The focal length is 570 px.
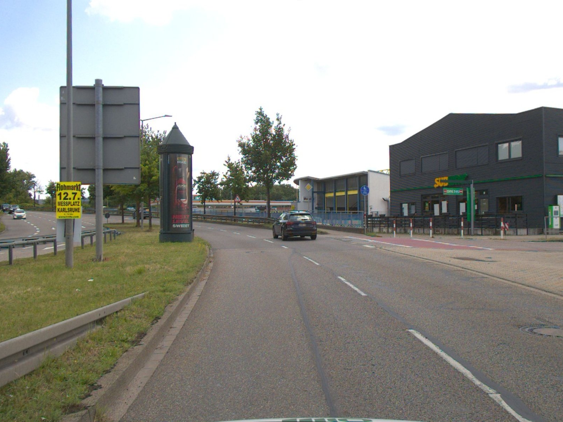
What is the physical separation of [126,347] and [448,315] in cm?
476

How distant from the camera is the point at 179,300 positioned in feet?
30.7

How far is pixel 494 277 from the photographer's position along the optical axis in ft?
41.2

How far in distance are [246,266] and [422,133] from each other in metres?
32.3

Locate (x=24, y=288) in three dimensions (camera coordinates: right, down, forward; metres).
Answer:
(-5.21, 1.50, 11.67)

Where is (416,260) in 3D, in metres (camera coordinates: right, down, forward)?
(4.11, 1.43, 17.20)

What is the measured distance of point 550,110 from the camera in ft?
112

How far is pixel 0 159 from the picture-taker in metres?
52.6

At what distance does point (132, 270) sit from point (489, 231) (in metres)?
25.6

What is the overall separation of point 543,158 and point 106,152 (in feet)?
87.1

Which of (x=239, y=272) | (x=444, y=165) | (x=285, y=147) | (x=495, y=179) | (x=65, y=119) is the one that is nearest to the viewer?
(x=239, y=272)

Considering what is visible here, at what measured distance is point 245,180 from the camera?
203 feet

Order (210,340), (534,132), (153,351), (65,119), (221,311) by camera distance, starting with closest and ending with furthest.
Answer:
(153,351) < (210,340) < (221,311) < (65,119) < (534,132)

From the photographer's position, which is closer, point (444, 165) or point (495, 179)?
point (495, 179)

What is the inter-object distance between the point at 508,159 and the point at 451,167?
5.80 m

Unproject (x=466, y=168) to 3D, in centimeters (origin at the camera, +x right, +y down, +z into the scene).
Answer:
(1338, -291, 4065)

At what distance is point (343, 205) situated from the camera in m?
76.5

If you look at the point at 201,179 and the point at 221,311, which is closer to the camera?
the point at 221,311

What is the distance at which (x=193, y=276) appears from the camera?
12.2m

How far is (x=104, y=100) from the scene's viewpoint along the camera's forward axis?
18.5 m

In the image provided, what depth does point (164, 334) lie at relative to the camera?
7.01 metres

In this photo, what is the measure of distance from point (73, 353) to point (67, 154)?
10.3 m

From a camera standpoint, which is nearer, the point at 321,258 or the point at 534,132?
the point at 321,258
